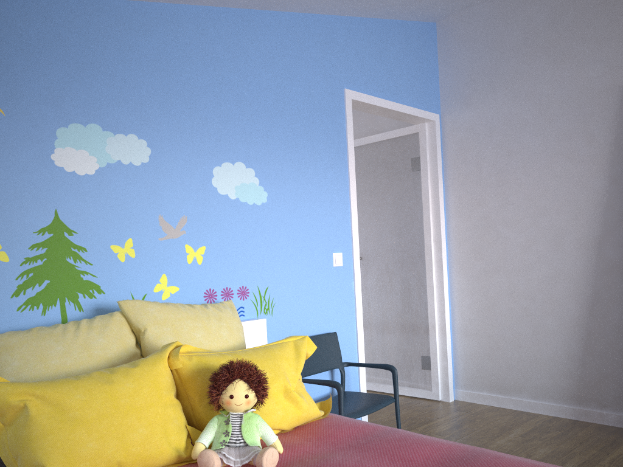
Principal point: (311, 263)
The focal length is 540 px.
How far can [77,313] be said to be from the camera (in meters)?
2.14

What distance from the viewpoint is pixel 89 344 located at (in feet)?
6.12

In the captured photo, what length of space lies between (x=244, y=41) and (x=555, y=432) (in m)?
2.82

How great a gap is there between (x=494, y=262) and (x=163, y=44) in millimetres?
2552

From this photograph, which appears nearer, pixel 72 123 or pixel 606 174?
pixel 72 123

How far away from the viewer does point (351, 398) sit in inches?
114

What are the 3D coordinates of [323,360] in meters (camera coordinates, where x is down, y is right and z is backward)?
(0.54, 0.07, -2.98)

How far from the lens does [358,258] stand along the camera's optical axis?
331cm

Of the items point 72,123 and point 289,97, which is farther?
point 289,97

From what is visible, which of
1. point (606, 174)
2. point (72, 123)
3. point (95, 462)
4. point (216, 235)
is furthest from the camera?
point (606, 174)

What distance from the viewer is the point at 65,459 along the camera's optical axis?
1.43 m

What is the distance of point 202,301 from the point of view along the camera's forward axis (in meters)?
2.55

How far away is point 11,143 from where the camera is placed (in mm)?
2000

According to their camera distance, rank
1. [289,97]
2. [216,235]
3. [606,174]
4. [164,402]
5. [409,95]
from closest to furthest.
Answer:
[164,402]
[216,235]
[289,97]
[606,174]
[409,95]

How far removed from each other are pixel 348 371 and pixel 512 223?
153cm

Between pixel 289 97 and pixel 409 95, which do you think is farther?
pixel 409 95

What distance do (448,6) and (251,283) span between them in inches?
93.9

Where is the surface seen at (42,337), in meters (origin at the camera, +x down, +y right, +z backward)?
(0.25, -0.91, -1.83)

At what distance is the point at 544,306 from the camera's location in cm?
352

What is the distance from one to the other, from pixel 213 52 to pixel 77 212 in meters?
1.06

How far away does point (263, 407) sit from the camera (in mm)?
1842

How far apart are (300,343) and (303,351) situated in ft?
0.15

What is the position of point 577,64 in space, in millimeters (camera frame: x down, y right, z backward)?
(-1229, 1639, -3326)
